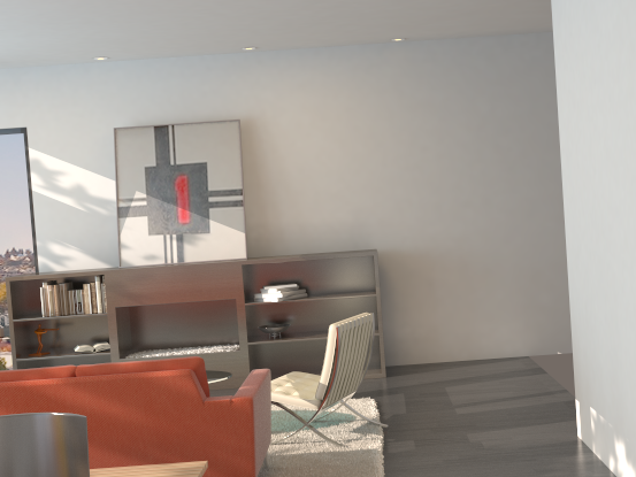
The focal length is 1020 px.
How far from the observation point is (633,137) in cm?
468

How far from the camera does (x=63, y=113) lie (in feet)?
33.0

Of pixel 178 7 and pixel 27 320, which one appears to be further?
pixel 27 320

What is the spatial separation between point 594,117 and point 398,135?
456cm

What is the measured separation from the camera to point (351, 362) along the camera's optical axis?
6.84m

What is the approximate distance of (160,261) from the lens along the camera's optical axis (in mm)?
9683

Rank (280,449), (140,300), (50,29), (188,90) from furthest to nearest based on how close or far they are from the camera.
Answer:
(188,90) → (140,300) → (50,29) → (280,449)

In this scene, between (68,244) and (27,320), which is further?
(68,244)

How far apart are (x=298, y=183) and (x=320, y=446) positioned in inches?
153

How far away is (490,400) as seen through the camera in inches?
309

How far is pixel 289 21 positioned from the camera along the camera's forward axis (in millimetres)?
8497

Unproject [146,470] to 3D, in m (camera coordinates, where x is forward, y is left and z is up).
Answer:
(5.00, 0.83, -1.13)

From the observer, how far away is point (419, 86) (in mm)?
9897

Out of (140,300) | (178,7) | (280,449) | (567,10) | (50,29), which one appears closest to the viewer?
(567,10)

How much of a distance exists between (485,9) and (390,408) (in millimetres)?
3401

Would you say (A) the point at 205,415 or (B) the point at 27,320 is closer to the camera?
(A) the point at 205,415

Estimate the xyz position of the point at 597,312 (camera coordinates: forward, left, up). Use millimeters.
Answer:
(5654, -1573, -414)

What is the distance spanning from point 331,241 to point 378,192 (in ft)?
2.19

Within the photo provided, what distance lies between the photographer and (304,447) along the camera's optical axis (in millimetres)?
6569

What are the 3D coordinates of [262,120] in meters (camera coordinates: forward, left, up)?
(9.97, 0.53, 1.15)

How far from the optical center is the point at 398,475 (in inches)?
231

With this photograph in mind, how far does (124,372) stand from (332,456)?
64.4 inches

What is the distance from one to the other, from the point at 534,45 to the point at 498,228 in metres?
1.81
